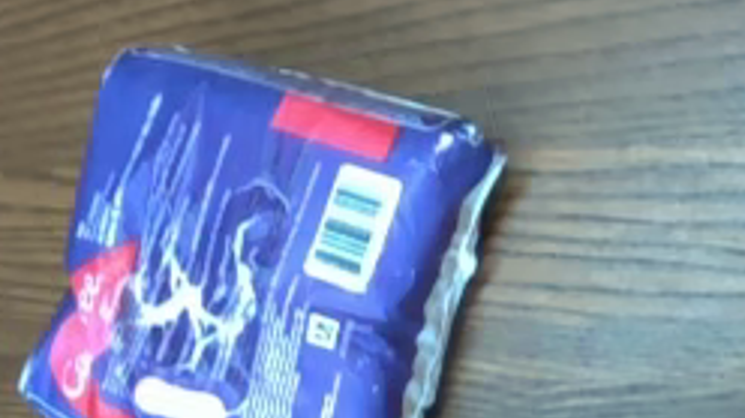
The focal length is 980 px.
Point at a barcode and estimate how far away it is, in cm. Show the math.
Pixel: (364, 193)
Edges: (334, 282), (371, 171)
Size in pixels = √((371 − 334)² + (282 − 171)²) = 117 px
True size ≈ 3.3 cm
Depth = focal length × true size / size in pixels = 980 × 3.3 / 117 = 27.6 cm
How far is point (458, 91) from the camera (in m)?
0.325
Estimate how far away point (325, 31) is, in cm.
34.4
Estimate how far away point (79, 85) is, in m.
0.380
